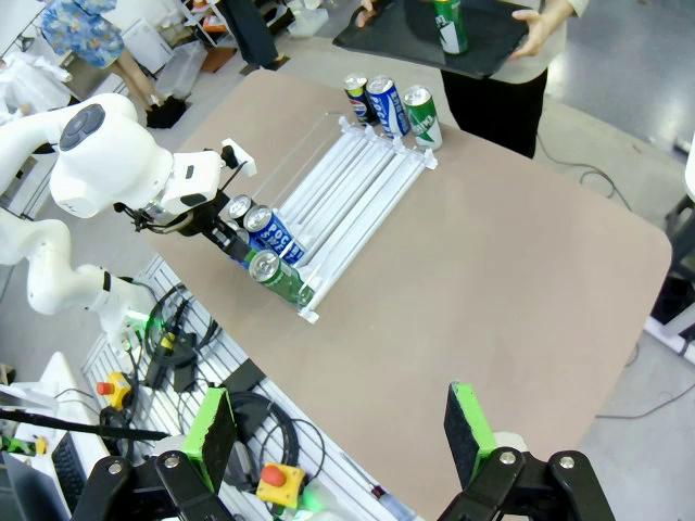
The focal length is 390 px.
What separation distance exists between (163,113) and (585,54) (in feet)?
9.933

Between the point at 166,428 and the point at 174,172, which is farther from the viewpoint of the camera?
the point at 166,428

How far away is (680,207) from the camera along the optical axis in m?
1.206

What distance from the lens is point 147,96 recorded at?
8.736 feet

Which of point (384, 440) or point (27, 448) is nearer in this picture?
point (384, 440)

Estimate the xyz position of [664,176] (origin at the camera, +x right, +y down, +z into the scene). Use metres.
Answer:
(1.447, -0.434, 1.365)

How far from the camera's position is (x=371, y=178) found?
754mm

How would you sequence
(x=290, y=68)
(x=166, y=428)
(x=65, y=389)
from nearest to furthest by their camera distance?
(x=166, y=428)
(x=65, y=389)
(x=290, y=68)

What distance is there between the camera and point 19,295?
9.848 ft

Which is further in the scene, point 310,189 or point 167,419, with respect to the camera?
point 167,419

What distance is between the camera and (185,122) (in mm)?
2745

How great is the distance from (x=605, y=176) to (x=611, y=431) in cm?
108.1

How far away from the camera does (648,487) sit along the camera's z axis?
98.2 cm

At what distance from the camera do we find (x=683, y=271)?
44.12 inches

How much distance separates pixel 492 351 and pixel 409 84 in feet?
6.284

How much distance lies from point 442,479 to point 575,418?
21.2 centimetres

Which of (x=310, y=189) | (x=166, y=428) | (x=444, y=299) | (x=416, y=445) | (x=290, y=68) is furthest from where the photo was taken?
(x=290, y=68)

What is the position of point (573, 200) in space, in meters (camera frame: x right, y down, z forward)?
(0.387, -0.121, 0.598)

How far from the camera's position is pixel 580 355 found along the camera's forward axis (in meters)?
0.508

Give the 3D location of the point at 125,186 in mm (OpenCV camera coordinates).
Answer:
(-261, -99, 404)

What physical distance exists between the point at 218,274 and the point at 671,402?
1.595 m

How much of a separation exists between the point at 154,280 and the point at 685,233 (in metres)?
1.784

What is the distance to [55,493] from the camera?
0.820m
